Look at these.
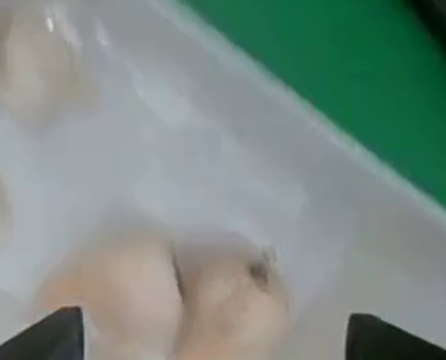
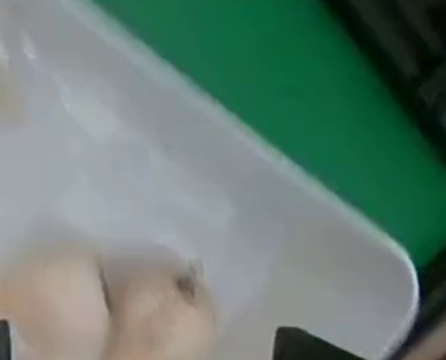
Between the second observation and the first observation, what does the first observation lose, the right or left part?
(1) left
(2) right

(2) right

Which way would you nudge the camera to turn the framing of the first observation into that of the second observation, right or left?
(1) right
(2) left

(1) right

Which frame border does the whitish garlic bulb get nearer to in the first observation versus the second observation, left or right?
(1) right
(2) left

(1) right

